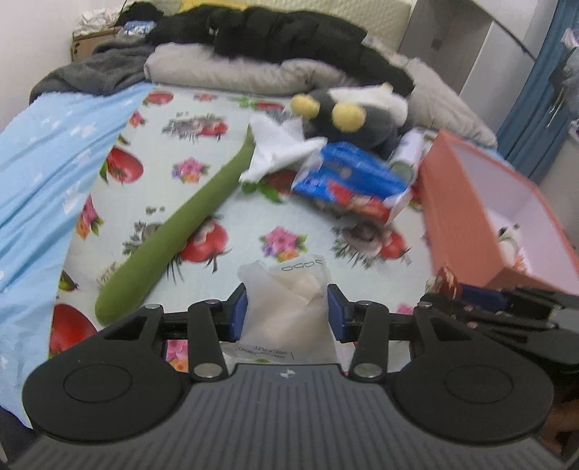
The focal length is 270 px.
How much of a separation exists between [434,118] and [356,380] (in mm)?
887

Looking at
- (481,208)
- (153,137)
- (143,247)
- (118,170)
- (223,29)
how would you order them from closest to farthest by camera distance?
(143,247)
(481,208)
(118,170)
(153,137)
(223,29)

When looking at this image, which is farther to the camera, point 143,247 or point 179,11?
point 179,11

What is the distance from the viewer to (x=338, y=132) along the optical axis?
0.463 metres

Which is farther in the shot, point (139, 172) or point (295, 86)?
point (295, 86)

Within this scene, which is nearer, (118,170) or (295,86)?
(118,170)

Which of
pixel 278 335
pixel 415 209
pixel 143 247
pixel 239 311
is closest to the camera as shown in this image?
pixel 239 311

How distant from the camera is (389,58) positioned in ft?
3.203

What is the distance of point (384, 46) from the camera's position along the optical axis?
107.0cm

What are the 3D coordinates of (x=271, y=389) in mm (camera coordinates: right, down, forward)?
(-4, 37, 53)

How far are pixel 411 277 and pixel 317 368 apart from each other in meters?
0.309

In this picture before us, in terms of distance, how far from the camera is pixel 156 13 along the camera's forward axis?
1136 millimetres

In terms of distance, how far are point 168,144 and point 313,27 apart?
52.6 centimetres

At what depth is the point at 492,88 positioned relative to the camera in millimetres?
1505

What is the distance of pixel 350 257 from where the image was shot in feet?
1.081

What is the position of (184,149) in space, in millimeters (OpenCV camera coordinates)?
(-168, -124, 400)

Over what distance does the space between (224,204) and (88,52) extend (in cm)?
166.3

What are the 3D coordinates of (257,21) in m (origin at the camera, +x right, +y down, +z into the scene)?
(-0.084, -0.541, 0.559)

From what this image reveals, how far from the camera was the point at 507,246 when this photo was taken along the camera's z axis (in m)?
0.345

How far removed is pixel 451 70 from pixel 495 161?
1.816 m

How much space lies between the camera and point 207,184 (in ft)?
1.063

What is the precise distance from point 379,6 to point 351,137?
178.1cm

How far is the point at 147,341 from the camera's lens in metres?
0.069
